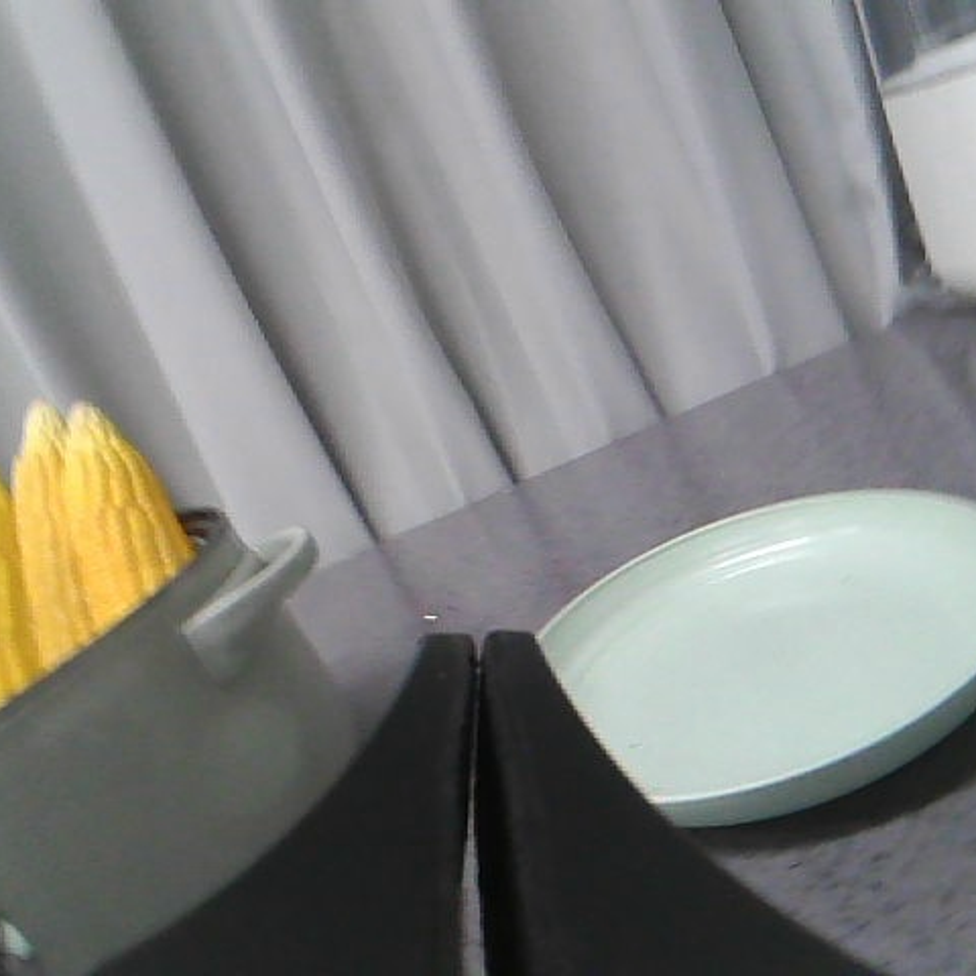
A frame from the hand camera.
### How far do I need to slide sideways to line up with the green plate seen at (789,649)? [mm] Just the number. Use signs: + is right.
122

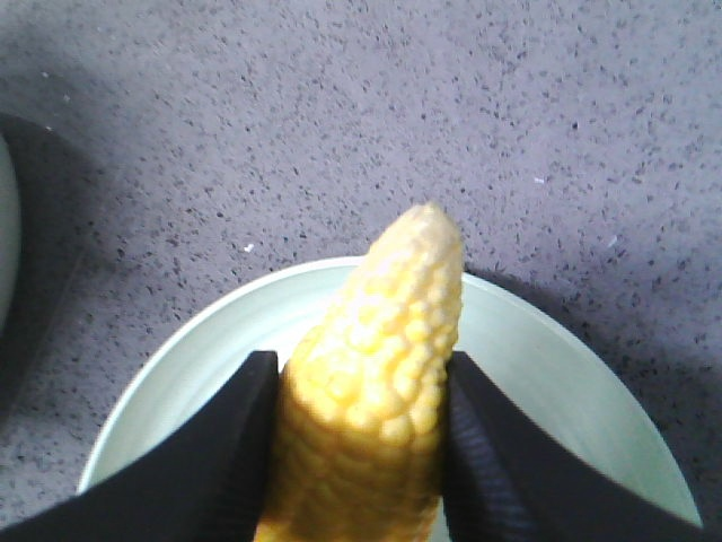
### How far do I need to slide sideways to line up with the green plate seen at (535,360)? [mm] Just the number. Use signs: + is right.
55

